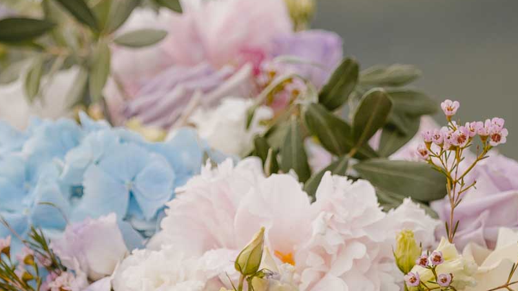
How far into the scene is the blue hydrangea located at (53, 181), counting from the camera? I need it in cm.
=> Roughly 66 cm from the viewpoint.
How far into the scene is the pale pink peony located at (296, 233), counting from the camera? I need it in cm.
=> Roughly 58 cm from the viewpoint.
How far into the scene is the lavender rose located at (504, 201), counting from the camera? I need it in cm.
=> Roughly 63 cm from the viewpoint.
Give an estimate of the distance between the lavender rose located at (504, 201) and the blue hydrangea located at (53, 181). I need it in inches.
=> About 8 in apart.
